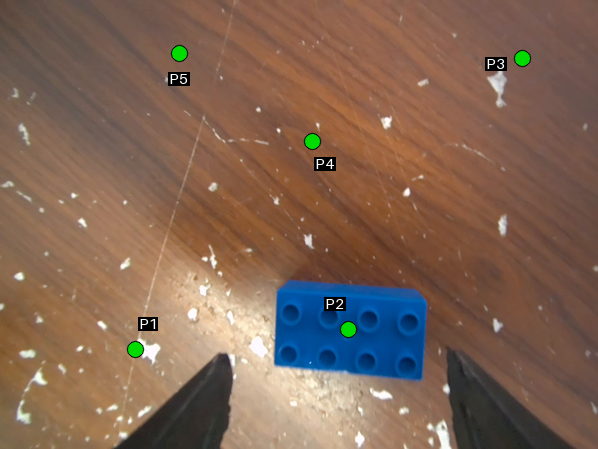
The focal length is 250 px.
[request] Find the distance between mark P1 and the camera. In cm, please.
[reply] 14.6 centimeters
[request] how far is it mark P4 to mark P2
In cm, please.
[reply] 8.3 centimeters
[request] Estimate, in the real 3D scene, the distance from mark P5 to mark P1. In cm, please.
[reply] 14.7 centimeters
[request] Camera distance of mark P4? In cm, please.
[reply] 12.6 centimeters
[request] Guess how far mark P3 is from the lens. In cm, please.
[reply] 10.4 centimeters
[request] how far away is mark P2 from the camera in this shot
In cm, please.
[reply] 10.0 centimeters
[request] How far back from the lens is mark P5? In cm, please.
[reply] 14.0 centimeters
